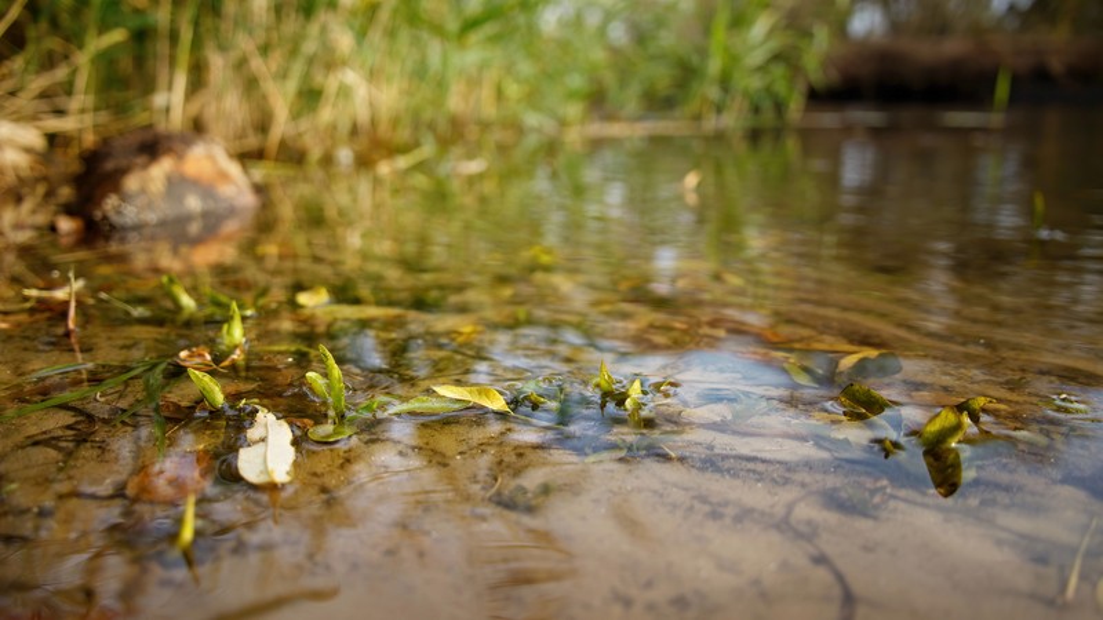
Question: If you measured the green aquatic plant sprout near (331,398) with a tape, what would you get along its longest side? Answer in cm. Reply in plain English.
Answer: The real-world length of the green aquatic plant sprout near (331,398) comes to approximately 5.3 centimetres.

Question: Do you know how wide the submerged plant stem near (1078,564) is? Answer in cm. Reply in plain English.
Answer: The real width of the submerged plant stem near (1078,564) is roughly 0.4 centimetres.

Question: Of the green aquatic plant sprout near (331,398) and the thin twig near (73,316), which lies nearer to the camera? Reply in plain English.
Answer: Depth-wise, of the green aquatic plant sprout near (331,398) and the thin twig near (73,316), the nearer is the green aquatic plant sprout.

